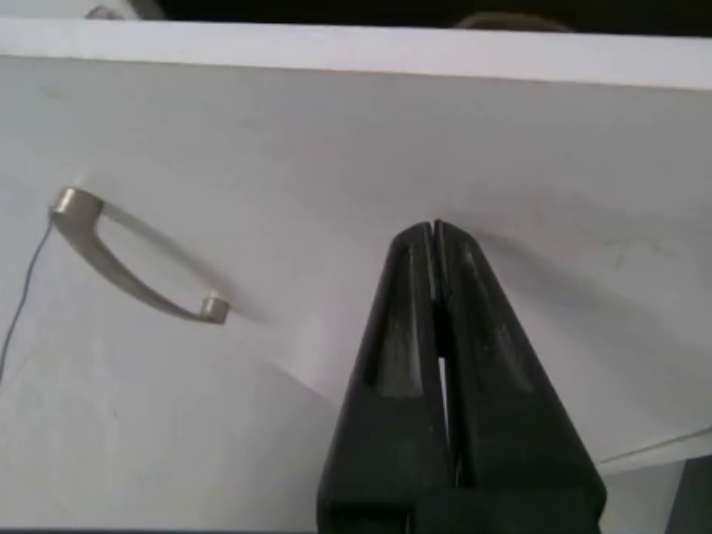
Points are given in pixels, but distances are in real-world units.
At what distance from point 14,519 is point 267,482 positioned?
18.77 inches

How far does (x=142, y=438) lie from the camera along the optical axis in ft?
3.287

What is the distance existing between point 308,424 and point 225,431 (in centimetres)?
16.1

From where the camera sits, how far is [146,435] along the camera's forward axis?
3.292ft

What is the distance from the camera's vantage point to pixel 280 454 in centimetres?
93.1

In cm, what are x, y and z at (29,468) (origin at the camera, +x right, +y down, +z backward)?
(-62.1, 38.6, -102.3)

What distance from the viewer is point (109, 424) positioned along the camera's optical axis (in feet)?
3.379

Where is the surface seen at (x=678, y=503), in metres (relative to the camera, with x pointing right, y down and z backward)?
(0.474, 0.349, -0.714)

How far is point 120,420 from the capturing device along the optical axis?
1.029 m

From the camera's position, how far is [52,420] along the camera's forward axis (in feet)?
3.479

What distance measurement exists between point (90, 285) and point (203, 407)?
16.56 inches

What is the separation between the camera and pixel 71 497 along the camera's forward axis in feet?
3.220

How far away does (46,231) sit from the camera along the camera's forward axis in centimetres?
130.4

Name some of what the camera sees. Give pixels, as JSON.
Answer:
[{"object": "handle", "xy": [123, 274]}]

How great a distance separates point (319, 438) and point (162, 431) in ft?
1.020
